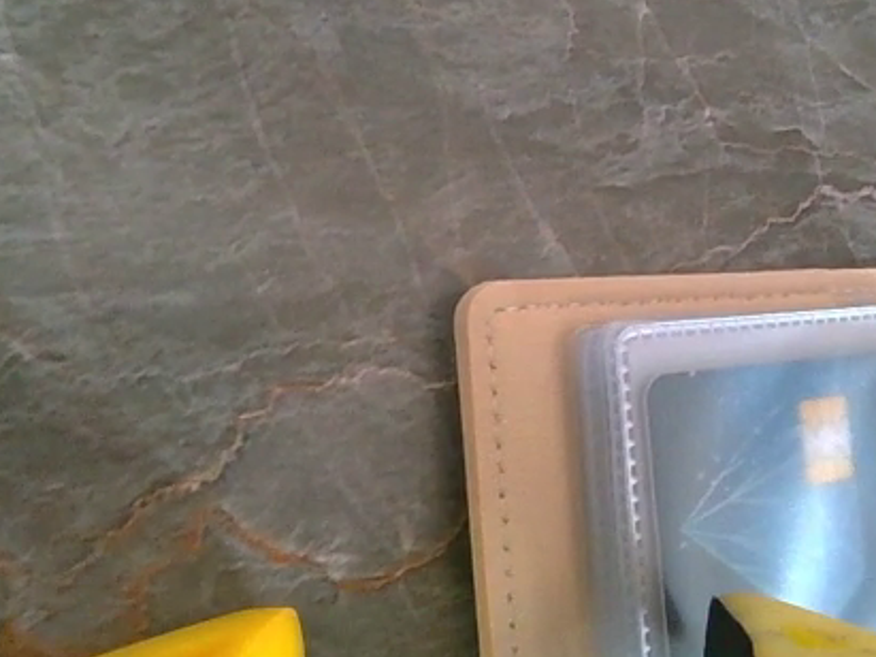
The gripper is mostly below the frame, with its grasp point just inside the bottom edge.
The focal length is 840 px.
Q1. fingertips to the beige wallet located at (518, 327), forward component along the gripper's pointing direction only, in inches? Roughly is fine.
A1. 1 in

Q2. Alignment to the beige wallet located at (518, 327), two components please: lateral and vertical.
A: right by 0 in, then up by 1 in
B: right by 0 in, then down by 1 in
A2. A

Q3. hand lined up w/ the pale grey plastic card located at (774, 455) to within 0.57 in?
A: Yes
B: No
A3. B

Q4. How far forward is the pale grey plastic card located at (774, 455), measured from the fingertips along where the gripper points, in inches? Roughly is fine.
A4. 1 in

